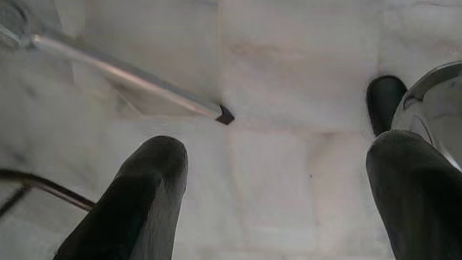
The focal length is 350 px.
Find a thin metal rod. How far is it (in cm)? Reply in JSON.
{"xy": [54, 42], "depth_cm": 42.4}
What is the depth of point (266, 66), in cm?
60.7
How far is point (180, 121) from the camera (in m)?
0.67
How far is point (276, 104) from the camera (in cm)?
62.1
